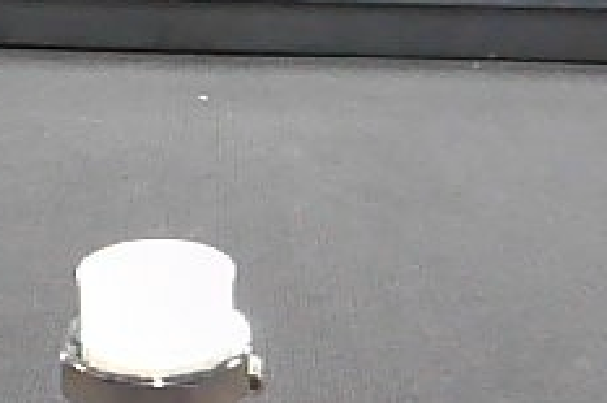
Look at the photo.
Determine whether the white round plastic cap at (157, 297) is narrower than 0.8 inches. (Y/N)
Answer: N
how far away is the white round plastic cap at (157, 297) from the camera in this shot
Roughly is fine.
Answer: 12 inches
